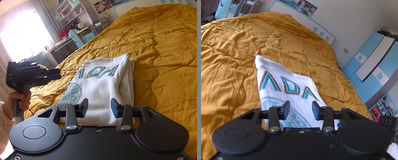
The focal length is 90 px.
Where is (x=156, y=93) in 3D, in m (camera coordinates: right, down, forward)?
(0.134, 0.033, 0.185)

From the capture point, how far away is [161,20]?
754 millimetres

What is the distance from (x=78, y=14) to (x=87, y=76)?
2.241m

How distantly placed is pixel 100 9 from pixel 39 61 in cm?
201.2

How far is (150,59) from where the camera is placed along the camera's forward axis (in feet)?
0.964

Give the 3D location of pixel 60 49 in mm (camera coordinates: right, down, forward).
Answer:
(-1102, -843, 2339)

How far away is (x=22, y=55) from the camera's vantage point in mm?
1743

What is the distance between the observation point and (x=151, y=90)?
0.201 meters

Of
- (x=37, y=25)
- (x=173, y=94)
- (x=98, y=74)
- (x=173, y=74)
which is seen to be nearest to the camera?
(x=173, y=94)

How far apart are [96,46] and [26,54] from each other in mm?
2240

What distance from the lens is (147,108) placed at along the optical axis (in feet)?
0.259

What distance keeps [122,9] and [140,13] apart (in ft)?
1.872

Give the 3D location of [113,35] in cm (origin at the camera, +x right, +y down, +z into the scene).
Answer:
(15.5, -48.4, 91.0)

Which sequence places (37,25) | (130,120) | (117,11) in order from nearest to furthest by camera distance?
1. (130,120)
2. (117,11)
3. (37,25)

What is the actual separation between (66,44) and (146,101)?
9.154ft

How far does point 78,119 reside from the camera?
0.186 meters

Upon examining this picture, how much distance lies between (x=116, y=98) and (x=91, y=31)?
1939 mm

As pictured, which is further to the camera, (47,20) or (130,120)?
(47,20)

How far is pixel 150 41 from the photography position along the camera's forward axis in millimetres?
390

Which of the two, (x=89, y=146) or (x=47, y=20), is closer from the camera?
(x=89, y=146)

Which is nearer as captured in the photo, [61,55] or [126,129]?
[126,129]

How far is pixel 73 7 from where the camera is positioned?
1.567 meters

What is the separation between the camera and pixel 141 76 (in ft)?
0.835
